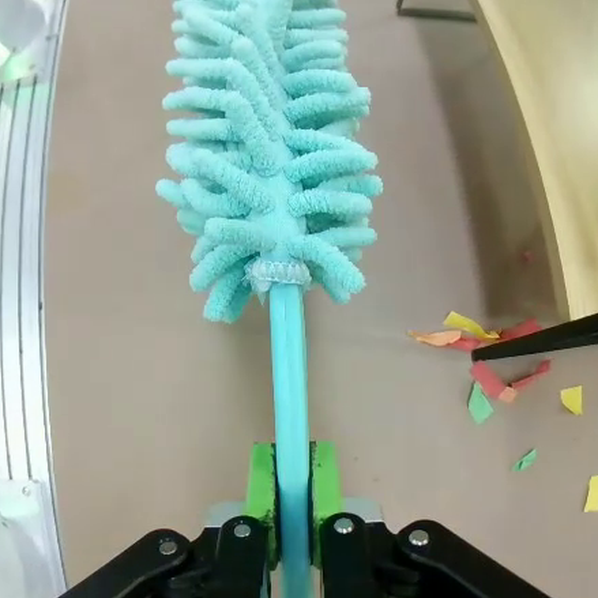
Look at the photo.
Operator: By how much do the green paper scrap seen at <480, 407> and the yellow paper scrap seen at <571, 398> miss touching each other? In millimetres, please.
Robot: 75
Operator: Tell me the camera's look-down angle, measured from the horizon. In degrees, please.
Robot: 79
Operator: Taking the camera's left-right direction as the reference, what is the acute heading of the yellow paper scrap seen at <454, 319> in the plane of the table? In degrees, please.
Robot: 24
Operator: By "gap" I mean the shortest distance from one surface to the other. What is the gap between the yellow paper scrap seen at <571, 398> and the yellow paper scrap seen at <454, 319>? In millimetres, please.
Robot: 91
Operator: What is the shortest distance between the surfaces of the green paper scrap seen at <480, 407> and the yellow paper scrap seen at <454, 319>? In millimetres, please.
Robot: 40
